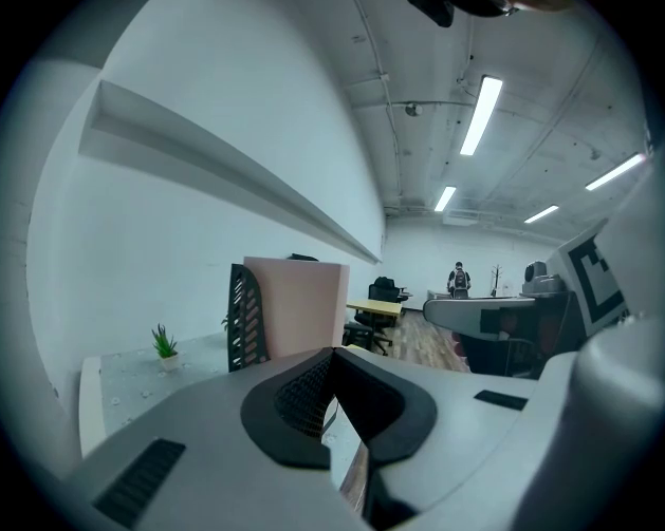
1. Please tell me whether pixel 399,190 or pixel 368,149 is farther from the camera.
Pixel 399,190
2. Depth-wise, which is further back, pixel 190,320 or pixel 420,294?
Pixel 420,294
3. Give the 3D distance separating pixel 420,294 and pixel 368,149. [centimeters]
About 405 cm
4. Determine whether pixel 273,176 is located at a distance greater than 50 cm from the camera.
Yep
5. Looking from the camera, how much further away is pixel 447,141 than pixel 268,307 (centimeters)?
About 163 cm
